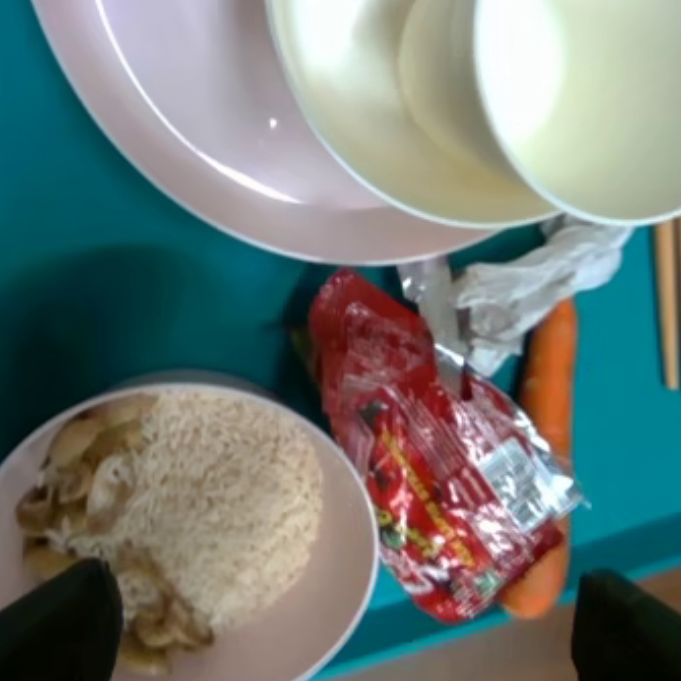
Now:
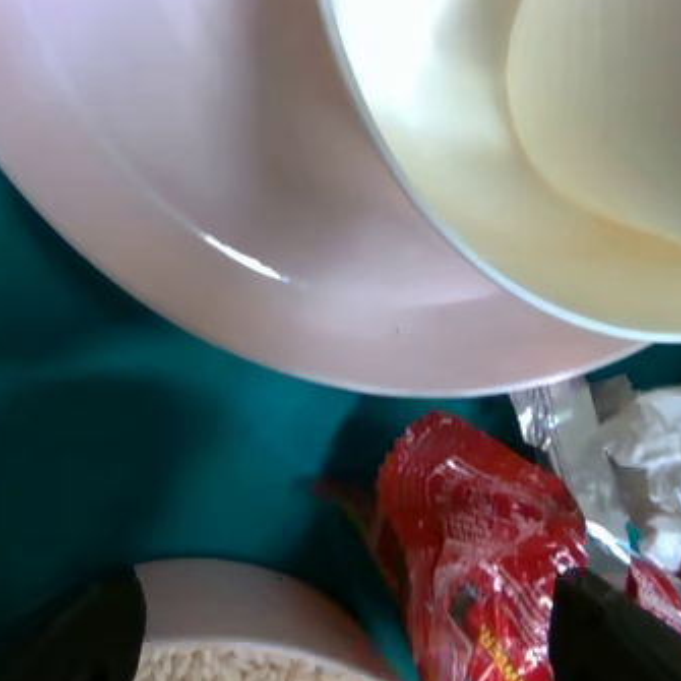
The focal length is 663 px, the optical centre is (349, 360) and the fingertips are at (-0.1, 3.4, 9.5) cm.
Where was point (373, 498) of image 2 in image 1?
[308, 331]
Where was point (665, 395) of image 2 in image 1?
[484, 266]
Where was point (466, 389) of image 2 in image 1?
[368, 260]
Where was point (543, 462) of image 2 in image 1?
[418, 312]
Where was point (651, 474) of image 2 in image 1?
[473, 313]
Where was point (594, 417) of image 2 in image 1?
[449, 283]
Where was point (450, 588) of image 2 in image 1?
[360, 397]
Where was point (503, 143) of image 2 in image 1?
[398, 107]
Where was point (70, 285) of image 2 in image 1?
[122, 184]
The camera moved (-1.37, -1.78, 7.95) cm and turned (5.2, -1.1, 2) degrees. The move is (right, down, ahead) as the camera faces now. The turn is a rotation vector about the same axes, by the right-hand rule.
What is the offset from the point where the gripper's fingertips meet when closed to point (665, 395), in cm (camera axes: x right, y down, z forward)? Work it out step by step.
In image 1: (484, 266)
Lens distortion: small
With the camera's turn undone = (484, 266) rotated by (-5.2, 1.1, -2) degrees = (494, 322)
Shift in x = 494 - 665 = -171 px
Pixels from centre = 494 - 349 = 145 px
Depth = (focal length * move right - pixels from centre * move ahead) / shift = (663 * (-1.37) - 145 * 7.95) / (-171) = (-908.31 - 1152.75) / (-171) = -2061.06 / (-171) = 12.1 cm
Right of the camera = (x - centre x) * depth / focal length = (665 - 349) * 12.1 / 663 = 5.8 cm
Down from the camera = (y - centre y) * depth / focal length = (395 - 360) * 12.1 / 663 = 0.6 cm
Offset = (right, down, depth) - fingertips = (5.8, 0.6, 12.1) - (-0.1, 3.4, 9.5) = (5.9, -2.8, 2.6) cm
Between the fingers? no
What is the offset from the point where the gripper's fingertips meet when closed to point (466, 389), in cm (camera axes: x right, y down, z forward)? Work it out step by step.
In image 1: (368, 260)
Lens distortion: small
With the camera's turn undone = (368, 260) rotated by (-5.2, 1.1, -2) degrees = (378, 320)
Shift in x = 378 - 466 = -88 px
Pixels from centre = 378 - 349 = 29 px
Depth = (focal length * move right - pixels from centre * move ahead) / shift = (663 * (-1.37) - 29 * 7.95) / (-88) = (-908.31 - 230.55) / (-88) = -1138.86 / (-88) = 12.9 cm
Right of the camera = (x - centre x) * depth / focal length = (466 - 349) * 12.9 / 663 = 2.3 cm
Down from the camera = (y - centre y) * depth / focal length = (389 - 360) * 12.9 / 663 = 0.6 cm
Offset = (right, down, depth) - fingertips = (2.3, 0.6, 12.9) - (-0.1, 3.4, 9.5) = (2.4, -2.8, 3.4) cm
Between the fingers? no
